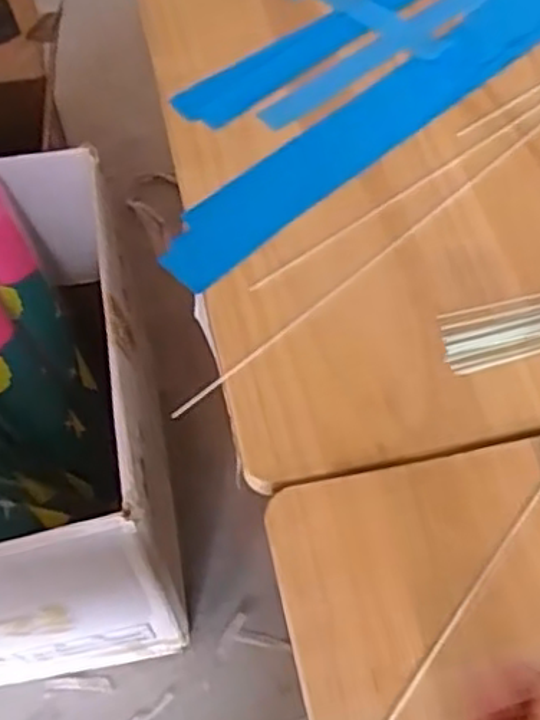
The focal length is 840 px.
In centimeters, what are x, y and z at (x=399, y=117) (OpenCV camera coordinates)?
(9.2, -17.2, 60.2)

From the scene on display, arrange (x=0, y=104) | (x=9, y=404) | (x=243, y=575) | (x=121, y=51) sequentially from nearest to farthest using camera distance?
(x=9, y=404) → (x=243, y=575) → (x=0, y=104) → (x=121, y=51)

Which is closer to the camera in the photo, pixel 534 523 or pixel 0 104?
pixel 534 523

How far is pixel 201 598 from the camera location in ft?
3.069

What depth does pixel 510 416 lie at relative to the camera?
0.479 meters

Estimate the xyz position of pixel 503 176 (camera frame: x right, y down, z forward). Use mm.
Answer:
(156, -123, 571)

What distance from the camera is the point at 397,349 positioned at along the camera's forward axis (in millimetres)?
502

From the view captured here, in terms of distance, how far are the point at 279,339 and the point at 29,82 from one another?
29.33 inches

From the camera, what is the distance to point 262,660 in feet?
2.980

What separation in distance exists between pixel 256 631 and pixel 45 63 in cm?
72.5

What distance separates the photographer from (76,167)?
2.366 ft

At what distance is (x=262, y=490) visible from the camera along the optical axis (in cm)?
46.9

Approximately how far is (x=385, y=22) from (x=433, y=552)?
0.423 metres

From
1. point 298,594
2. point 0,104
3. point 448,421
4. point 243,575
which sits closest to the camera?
point 298,594

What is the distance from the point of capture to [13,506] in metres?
0.648

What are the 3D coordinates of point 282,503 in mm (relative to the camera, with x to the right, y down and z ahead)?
(7, 78, 457)

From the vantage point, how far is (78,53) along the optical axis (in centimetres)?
148.2

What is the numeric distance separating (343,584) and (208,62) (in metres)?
0.406

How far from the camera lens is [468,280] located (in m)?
0.528

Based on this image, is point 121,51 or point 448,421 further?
point 121,51

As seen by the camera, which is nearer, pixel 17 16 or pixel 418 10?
pixel 418 10

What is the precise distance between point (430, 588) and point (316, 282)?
20.4 cm

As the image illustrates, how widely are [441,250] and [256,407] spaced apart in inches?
6.34
